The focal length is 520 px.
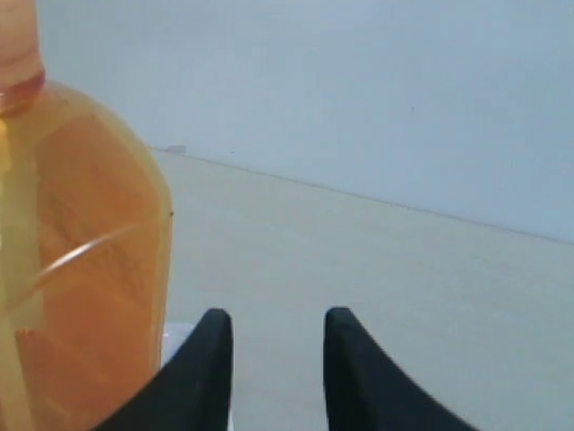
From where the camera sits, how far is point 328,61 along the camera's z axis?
0.445m

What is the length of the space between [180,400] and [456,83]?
417 mm

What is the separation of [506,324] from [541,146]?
0.163 m

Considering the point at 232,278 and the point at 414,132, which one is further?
the point at 414,132

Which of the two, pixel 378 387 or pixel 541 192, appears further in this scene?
pixel 541 192

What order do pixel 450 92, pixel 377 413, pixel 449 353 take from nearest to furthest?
pixel 377 413
pixel 449 353
pixel 450 92

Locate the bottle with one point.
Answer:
[47,278]

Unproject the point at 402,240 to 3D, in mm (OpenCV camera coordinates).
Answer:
(103, 22, 471)

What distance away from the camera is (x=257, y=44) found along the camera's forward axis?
44.6cm

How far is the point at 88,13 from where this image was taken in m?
0.455

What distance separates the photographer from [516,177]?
19.11 inches

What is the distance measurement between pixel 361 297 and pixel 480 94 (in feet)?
0.651

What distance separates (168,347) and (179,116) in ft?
0.802

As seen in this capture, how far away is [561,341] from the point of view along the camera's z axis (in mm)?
400

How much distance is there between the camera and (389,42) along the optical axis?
427 mm

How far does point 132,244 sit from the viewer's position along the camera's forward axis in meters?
0.410

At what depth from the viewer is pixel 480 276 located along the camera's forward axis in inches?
17.65

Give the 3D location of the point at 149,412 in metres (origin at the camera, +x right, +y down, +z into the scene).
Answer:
(-0.019, 0.028, 0.075)
